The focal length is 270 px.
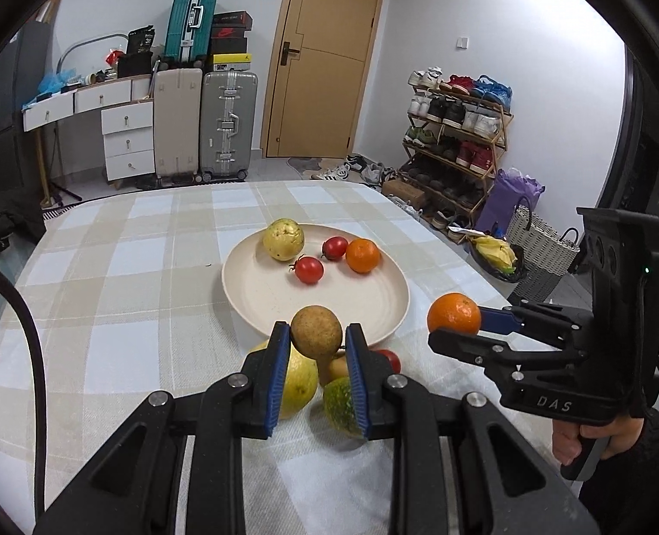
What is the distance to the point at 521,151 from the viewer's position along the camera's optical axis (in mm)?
1129

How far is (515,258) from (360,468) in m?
0.893

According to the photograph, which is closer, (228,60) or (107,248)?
(107,248)

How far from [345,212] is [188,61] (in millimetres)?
1528

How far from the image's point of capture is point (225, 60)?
1197mm

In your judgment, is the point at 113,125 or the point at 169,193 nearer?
the point at 169,193

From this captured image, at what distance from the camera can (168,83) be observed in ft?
3.404

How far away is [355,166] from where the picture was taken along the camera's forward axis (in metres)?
2.168

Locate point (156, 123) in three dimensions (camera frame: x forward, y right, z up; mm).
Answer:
(1158, -1022, 858)

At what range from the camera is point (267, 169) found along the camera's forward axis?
191.8 centimetres

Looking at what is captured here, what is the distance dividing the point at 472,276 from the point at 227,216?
39.8 cm

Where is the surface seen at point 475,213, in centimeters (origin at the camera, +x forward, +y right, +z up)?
(139.1, 87.5, 31.8)

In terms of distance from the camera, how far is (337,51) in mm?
1771

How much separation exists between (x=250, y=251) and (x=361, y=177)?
197.5 centimetres

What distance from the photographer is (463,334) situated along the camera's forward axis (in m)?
0.151

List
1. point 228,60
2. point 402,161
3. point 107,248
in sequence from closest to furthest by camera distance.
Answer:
point 107,248 → point 228,60 → point 402,161

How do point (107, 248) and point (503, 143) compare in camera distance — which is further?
point (503, 143)

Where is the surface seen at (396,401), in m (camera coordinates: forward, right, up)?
(0.074, 0.021, -0.042)

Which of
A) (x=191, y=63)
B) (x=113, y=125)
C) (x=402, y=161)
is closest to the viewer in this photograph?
(x=113, y=125)

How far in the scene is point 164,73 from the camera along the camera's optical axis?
0.985 m

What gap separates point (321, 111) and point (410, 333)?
2383 mm

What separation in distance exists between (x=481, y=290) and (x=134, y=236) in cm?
51.5

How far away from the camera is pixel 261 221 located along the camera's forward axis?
391mm
